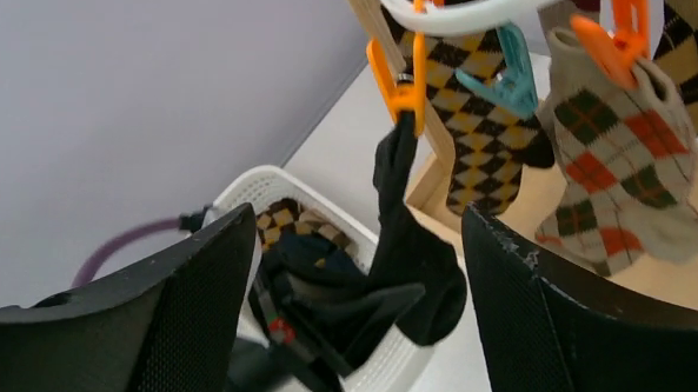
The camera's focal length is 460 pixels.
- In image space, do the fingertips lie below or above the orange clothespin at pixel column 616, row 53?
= below
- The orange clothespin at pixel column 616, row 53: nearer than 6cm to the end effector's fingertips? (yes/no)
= no
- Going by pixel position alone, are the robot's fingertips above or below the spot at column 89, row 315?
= above
